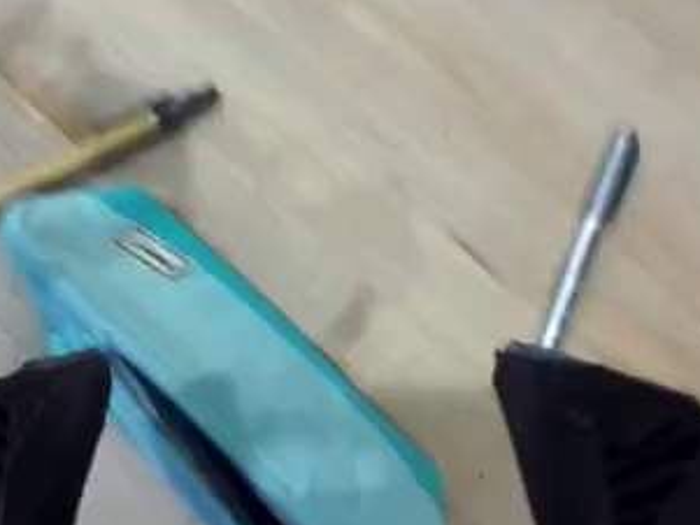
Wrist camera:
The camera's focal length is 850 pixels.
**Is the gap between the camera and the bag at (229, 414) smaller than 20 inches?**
Yes

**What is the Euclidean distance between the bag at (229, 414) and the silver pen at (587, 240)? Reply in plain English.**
They're about 8 inches apart.

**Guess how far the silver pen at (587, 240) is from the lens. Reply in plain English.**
The depth is 16 inches.

